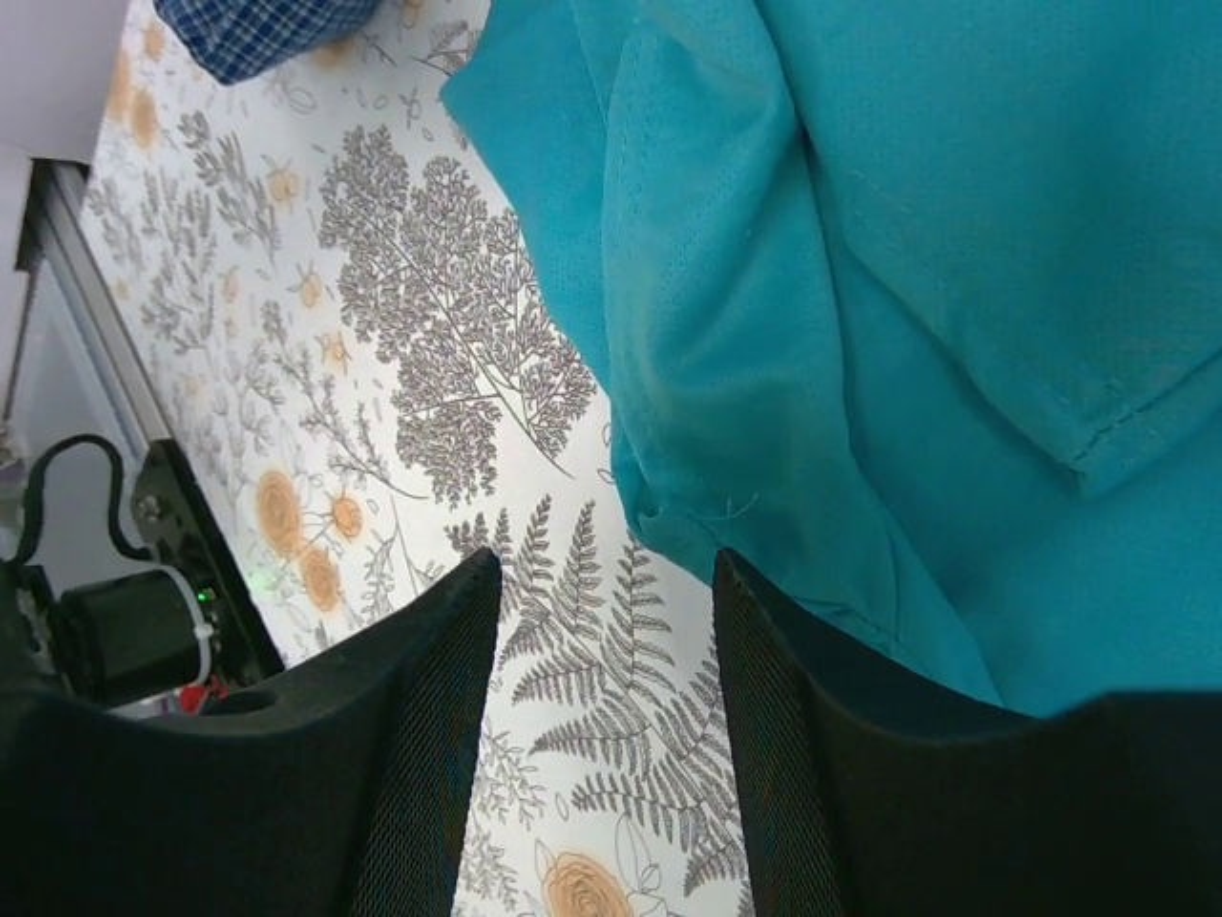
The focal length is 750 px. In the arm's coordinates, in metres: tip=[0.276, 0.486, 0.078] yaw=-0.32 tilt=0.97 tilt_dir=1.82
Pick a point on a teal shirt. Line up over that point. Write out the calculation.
Teal shirt: pixel (881, 258)
Where the gripper would land: (666, 545)
Gap right in the image ≈ 0.039 m
Gap up in the image ≈ 0.060 m
Image right, in the arm's axes = (cos(yaw), sin(yaw)) = (cos(-0.32), sin(-0.32)) = (0.949, -0.315)
Image up, in the arm's axes = (-sin(yaw), cos(yaw)) = (0.315, 0.949)
Move = gap right × image right + gap up × image up = 0.039 × (0.949, -0.315) + 0.060 × (0.315, 0.949) = (0.056, 0.045) m
New position = tip + move = (0.276, 0.486) + (0.056, 0.045) = (0.332, 0.531) m
Length of the move = √(0.056² + 0.045²) = 0.072 m
Lined up to begin with (within 0.02 m)? 0.072 ≥ 0.02, so no
